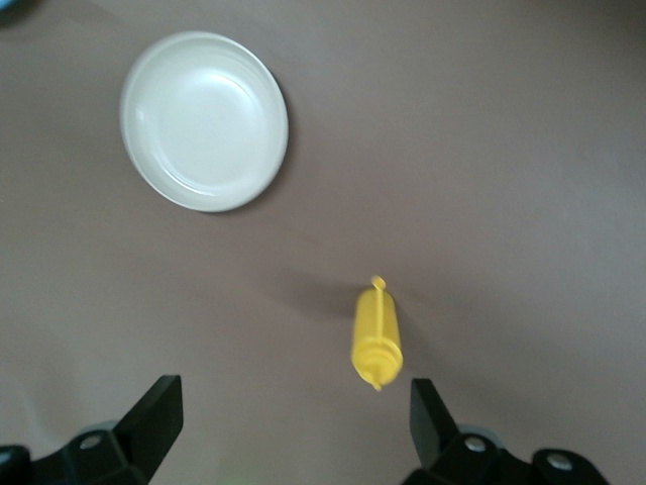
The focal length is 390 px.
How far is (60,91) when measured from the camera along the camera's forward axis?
0.48 m

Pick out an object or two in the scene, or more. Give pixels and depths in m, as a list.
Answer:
- bottle [375,338]: 0.375 m

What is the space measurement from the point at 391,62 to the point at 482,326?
34.0 cm

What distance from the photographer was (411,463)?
1.825 feet

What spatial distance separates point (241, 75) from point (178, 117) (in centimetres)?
9.5

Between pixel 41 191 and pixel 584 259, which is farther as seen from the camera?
pixel 41 191

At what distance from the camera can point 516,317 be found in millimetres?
488

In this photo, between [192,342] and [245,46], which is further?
[192,342]

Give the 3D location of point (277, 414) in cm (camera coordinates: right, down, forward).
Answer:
(-7.0, 24.6, 56.3)

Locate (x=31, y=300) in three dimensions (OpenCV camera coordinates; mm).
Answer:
(-427, 82, 562)

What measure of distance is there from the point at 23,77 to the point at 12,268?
0.26m

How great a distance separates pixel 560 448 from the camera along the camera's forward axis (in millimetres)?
524

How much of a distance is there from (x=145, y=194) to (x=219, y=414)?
1.091 feet

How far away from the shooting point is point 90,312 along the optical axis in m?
0.56

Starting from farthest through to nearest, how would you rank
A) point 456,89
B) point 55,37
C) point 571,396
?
point 571,396, point 55,37, point 456,89

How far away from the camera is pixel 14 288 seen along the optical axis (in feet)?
1.84

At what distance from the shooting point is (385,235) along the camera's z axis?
48.4 cm

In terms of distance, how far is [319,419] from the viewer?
557 millimetres
